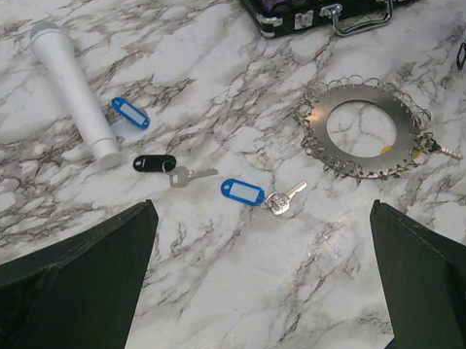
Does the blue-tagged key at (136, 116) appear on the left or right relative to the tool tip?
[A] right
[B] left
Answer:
B
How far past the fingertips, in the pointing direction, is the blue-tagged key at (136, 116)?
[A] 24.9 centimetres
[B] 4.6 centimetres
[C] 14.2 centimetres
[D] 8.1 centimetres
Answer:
A
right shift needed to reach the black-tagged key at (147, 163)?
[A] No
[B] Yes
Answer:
A
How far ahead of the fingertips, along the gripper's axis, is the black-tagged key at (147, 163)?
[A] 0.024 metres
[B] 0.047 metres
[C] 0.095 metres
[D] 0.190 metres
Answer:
D
